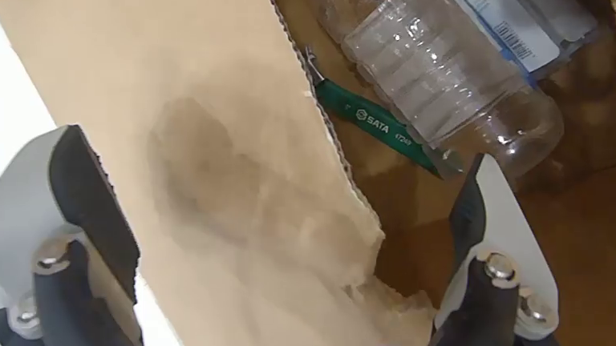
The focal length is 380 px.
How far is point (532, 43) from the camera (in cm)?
18.2
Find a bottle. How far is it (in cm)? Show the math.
Pixel: (429, 56)
Edges: (366, 77), (454, 0)
Size in the image = √((454 - 366)² + (77 - 0)²) = 117 px
True size ≈ 5.6 cm
Depth = focal length · true size / size in the image = 380 · 5.6 / 117 = 18.2 cm
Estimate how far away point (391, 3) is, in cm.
18.8
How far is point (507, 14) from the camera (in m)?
0.183
